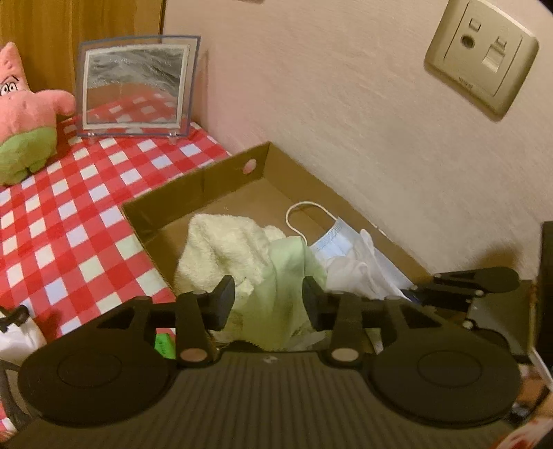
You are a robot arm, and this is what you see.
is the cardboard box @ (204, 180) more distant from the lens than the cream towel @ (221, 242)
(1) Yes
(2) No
1
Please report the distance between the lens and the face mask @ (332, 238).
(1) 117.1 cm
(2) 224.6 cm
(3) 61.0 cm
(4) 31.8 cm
4
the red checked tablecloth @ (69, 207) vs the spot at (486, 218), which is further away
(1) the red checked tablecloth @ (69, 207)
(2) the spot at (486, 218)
1
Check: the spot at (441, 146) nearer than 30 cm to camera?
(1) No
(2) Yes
2
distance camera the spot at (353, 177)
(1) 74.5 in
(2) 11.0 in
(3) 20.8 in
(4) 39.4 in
2
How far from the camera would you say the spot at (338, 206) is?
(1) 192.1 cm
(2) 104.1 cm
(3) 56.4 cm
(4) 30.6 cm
4
